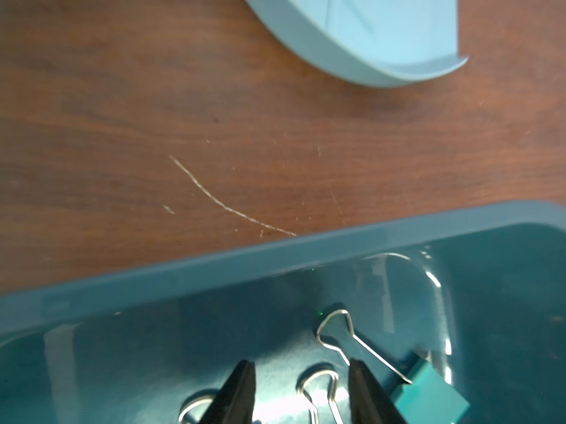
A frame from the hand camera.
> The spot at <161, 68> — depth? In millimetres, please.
About 101 mm
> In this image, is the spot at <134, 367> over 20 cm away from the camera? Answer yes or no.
No
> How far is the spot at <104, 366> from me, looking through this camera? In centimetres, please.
About 9.3 cm
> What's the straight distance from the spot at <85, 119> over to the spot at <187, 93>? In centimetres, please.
About 3.8 cm
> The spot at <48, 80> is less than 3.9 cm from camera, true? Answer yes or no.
No
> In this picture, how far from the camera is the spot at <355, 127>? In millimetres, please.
About 117 mm
